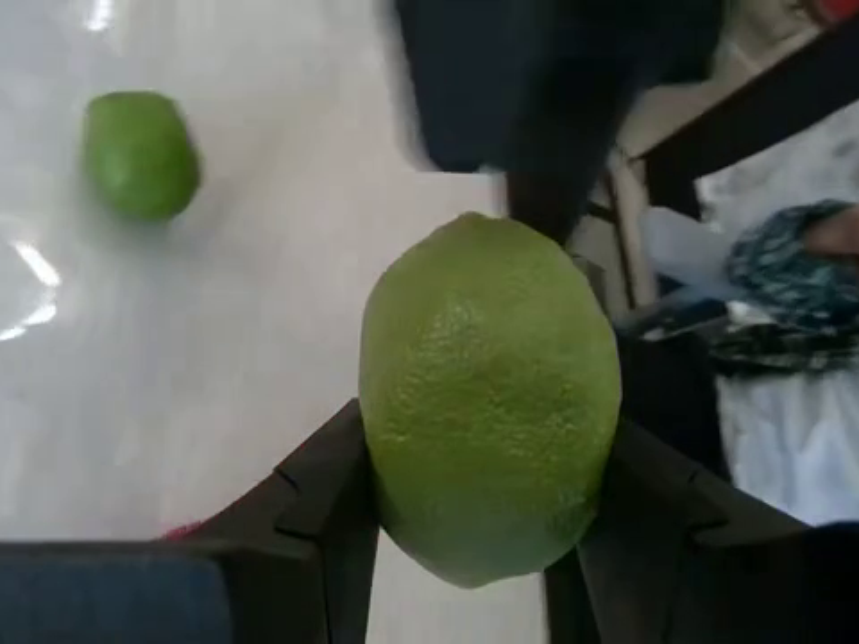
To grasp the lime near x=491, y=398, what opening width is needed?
3.7 centimeters.

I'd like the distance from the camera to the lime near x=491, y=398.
7.6 centimeters.

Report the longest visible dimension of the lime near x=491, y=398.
5.3 centimeters.

